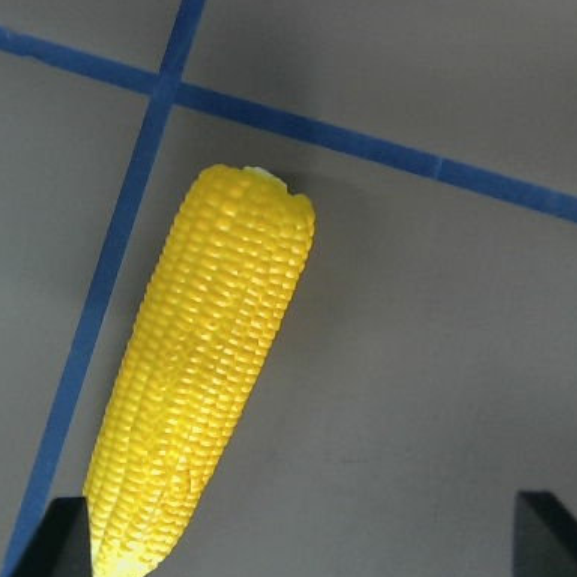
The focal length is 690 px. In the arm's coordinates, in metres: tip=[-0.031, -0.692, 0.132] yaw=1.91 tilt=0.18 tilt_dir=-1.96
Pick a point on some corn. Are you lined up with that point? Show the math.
Corn: pixel (223, 284)
Going straight down, the gripper lands at: (313, 406)
Offset right in the image ≈ -0.029 m
Offset up in the image ≈ 0.050 m
Image right, in the arm's axes = (cos(yaw), sin(yaw)) = (cos(1.91), sin(1.91)) = (-0.333, 0.943)
Image up, in the arm's axes = (-sin(yaw), cos(yaw)) = (-0.943, -0.333)
Move = offset right * image right + offset up * image up = -0.029 * (-0.333, 0.943) + 0.050 * (-0.943, -0.333) = (-0.037, -0.044) m
Goal = tip + move = (-0.031, -0.692) + (-0.037, -0.044) = (-0.068, -0.736) m
Length of the move = sqrt((-0.037)^2 + (-0.044)^2) = 0.057 m
Lined up (within 0.02 m)? 0.057 >= 0.02, so no
